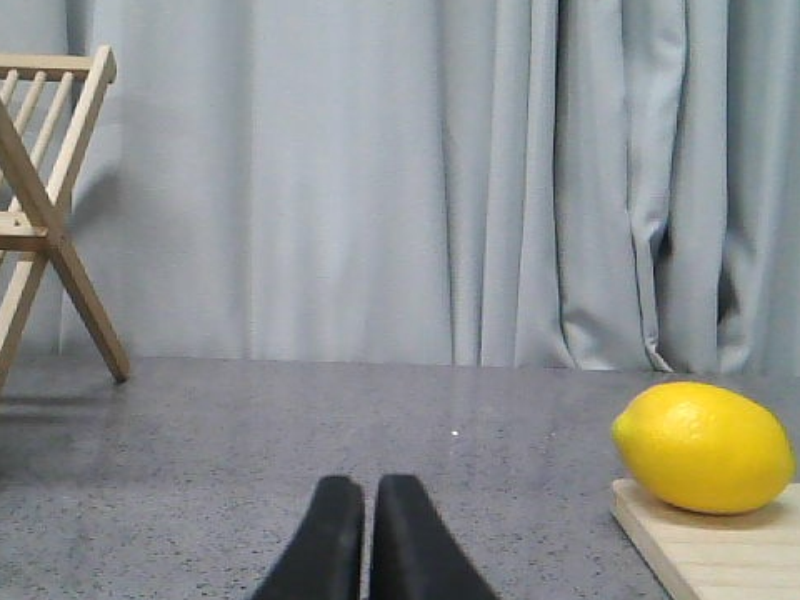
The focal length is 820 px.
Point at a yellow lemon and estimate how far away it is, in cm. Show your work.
Position in the image: (700, 445)
Edges: (688, 509), (718, 387)
Size in pixels = sqrt((718 - 688)^2 + (509 - 387)^2) = 126 px
True size: about 6.2 cm
Depth = focal length * true size / size in pixels = 820 * 6.2 / 126 = 40.3 cm
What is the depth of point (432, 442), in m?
0.570
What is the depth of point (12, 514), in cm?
44.1
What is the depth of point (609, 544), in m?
0.424
